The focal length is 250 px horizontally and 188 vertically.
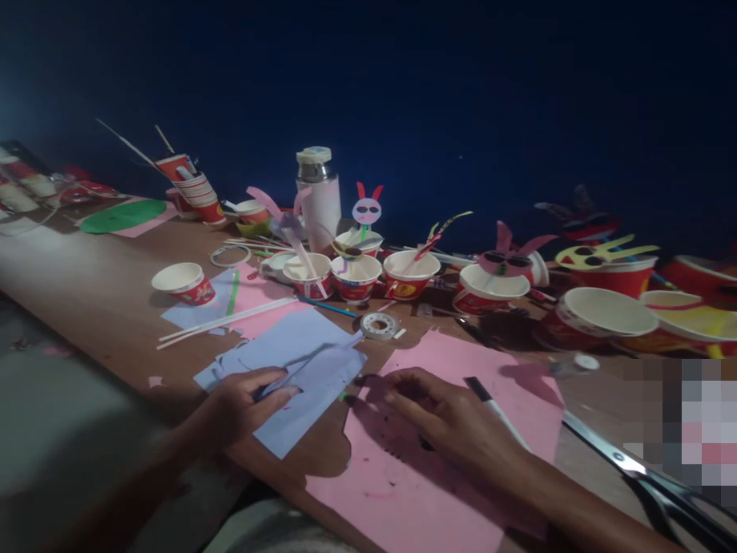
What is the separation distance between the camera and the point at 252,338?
0.34m

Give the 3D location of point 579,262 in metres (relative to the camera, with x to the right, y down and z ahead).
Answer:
(0.265, -0.024, 0.378)

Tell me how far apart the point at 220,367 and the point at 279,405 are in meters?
0.13

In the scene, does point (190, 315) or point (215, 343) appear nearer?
point (215, 343)

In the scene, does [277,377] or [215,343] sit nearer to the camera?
[277,377]

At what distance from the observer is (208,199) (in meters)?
0.55

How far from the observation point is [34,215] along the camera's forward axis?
26.16 inches

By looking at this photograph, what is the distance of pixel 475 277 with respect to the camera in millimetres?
353

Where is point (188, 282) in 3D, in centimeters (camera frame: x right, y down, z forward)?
(-26.8, 1.1, 33.3)

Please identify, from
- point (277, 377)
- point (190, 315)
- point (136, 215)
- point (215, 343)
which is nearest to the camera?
point (277, 377)

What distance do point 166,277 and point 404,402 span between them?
1.249ft

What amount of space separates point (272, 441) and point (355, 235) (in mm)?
383

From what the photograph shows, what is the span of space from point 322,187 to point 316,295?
0.719ft

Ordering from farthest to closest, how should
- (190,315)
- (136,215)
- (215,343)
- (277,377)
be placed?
(136,215), (190,315), (215,343), (277,377)

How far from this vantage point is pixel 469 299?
1.194 ft

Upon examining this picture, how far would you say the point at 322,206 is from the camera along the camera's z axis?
0.40m

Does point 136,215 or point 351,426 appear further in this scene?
point 136,215

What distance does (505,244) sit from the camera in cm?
29.0

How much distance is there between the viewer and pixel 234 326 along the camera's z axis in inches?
14.12

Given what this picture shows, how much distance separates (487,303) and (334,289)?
0.21m

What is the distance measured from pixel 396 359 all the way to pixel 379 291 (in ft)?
0.47

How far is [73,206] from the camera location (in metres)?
0.70

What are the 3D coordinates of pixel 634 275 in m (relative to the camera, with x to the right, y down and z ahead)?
(0.310, -0.001, 0.362)
